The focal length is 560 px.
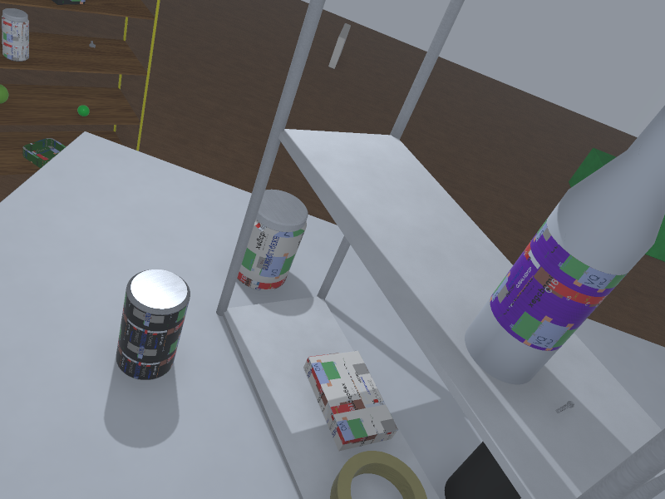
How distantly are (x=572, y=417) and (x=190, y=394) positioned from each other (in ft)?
1.38

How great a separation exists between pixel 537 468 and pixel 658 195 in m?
0.18

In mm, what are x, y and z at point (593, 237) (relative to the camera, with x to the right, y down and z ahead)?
(156, -7, 333)

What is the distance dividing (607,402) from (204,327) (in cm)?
48.5

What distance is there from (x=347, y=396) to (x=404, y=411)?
0.10 metres

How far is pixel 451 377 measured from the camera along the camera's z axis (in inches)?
15.56

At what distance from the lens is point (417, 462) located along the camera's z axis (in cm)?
67.5

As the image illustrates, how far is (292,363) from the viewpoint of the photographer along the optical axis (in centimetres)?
72.5

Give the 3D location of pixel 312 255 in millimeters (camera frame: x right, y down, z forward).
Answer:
(-34, 10, 918)

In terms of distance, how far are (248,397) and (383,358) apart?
0.21m

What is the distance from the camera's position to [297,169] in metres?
2.64

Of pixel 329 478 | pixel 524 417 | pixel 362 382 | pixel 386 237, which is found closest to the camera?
pixel 524 417

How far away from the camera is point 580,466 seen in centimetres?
37.3

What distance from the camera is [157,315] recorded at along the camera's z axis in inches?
22.53

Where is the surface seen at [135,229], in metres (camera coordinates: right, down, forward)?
(-0.292, -0.030, 0.826)

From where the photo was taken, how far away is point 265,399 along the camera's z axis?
2.198ft

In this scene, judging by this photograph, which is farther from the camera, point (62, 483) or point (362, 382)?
point (362, 382)

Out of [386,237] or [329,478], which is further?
[329,478]

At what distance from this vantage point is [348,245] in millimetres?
773

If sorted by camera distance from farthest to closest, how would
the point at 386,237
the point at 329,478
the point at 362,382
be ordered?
1. the point at 362,382
2. the point at 329,478
3. the point at 386,237

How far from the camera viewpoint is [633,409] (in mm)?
436

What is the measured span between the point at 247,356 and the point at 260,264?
135 millimetres
